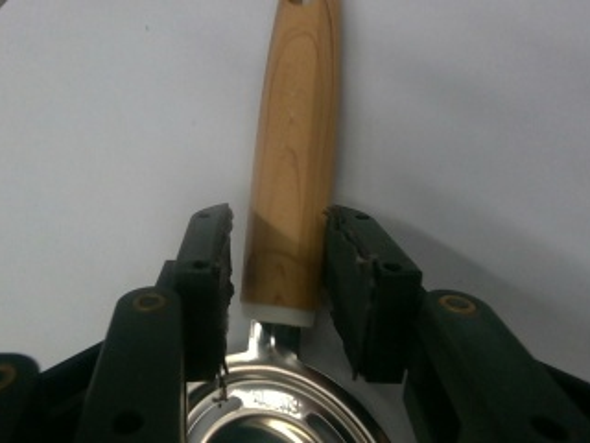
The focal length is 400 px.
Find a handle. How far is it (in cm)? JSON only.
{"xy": [295, 143], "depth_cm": 11.1}
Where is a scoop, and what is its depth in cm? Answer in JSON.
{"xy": [275, 401], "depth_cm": 9.3}
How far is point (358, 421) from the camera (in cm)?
8.4
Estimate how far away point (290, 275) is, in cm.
9.8
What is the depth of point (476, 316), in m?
0.06
